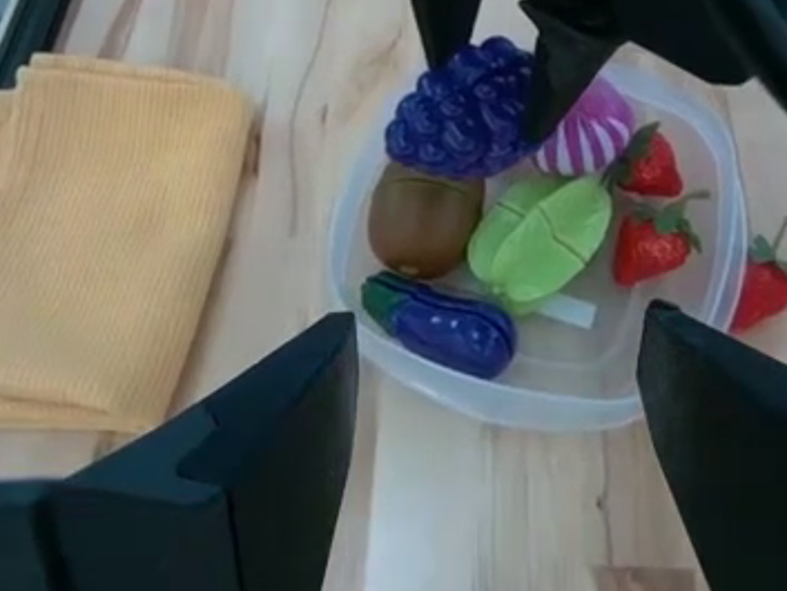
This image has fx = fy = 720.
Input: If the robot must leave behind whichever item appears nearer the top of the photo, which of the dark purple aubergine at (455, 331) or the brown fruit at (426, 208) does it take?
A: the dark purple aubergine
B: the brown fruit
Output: A
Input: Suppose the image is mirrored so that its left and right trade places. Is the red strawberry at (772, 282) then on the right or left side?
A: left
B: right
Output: A
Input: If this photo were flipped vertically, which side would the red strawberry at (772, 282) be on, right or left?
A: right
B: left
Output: A
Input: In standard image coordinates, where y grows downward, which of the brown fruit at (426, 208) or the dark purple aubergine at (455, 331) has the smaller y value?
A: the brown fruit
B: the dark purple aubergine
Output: A
